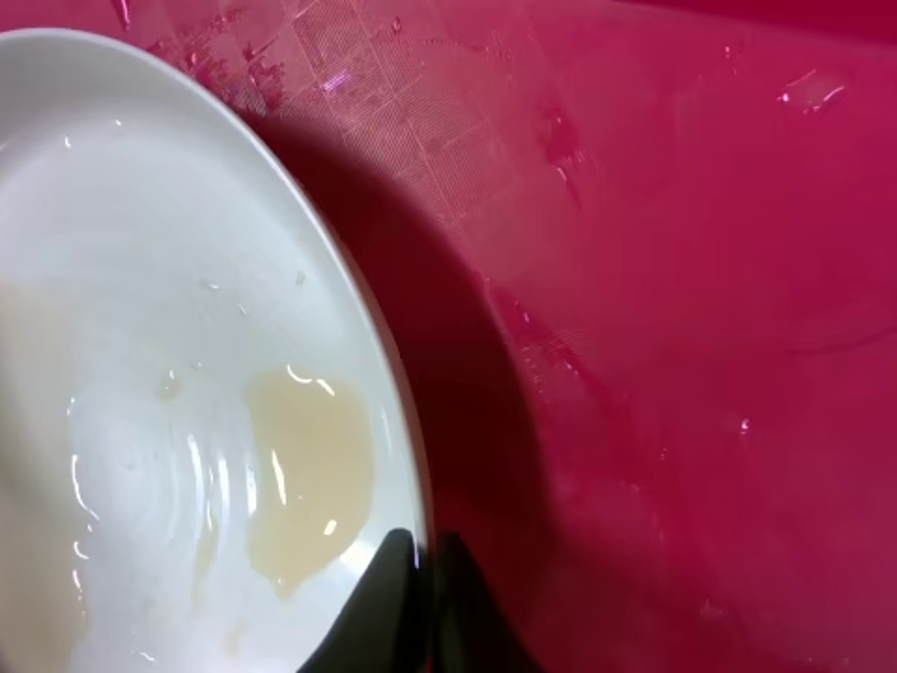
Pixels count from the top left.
Prompt: Along the gripper's pointing direction, how far is the fingertip plane from the white plate seen at (113, 374)? Answer in millimetres. Use a full sentence.
Response: Along the gripper's pointing direction, the white plate seen at (113, 374) lies ahead of the fingertips by 48 millimeters.

Prompt: What is the current distance between the fingertips and the red tray seen at (731, 281)? Answer in millimetres. Use a full sentence.
Response: Right now, the red tray seen at (731, 281) is 63 millimeters from the gripper tips.

Prompt: Estimate how far the white plate seen at (113, 374) sits to the left or right of the gripper tips. Answer in millimetres. Use a full sentence.
Response: The lateral shift required before the jaws line up with the white plate seen at (113, 374) is 70 millimeters to the left.

Prompt: Tell me the up/down offset of the white plate seen at (113, 374) relative to the end effector's line of sight in the wrist image. Answer in millimetres. Use a full sentence.
Response: Seen from the wrist camera, the white plate seen at (113, 374) sits off the gripper axis vertically, at 6 millimeters up.

